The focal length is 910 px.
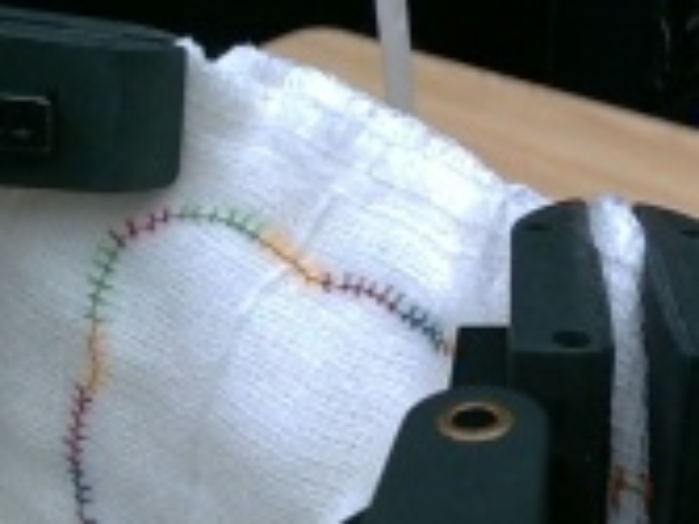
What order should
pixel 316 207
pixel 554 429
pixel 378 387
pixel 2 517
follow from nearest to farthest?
pixel 554 429, pixel 378 387, pixel 316 207, pixel 2 517

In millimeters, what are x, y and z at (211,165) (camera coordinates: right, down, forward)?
(-21, -15, 148)

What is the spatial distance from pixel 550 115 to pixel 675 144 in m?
0.081

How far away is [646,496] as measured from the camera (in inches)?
3.31

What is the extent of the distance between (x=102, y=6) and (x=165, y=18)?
0.322ft

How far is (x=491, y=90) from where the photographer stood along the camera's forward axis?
0.582 meters

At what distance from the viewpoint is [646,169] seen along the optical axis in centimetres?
48.1

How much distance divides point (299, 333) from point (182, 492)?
0.093ft

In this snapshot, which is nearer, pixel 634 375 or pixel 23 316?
pixel 634 375

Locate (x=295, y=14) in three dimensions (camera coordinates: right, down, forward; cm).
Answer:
(-8.2, -40.3, 152.3)

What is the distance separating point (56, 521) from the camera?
0.503 feet

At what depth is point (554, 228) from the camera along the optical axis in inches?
3.84

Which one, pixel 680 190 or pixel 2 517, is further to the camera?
pixel 680 190

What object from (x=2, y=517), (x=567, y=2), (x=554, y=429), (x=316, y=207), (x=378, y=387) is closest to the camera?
(x=554, y=429)

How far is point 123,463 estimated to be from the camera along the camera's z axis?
0.492 ft

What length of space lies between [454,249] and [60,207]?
0.220 ft

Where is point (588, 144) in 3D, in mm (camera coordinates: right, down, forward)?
(138, -68, 511)

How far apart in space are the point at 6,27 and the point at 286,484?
7.6 cm

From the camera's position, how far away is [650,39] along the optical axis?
156.8 centimetres

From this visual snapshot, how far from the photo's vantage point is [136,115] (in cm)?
14.2

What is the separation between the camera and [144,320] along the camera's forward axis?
148 mm

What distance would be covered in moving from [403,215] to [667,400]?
6.1cm

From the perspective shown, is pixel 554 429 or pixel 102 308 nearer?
pixel 554 429
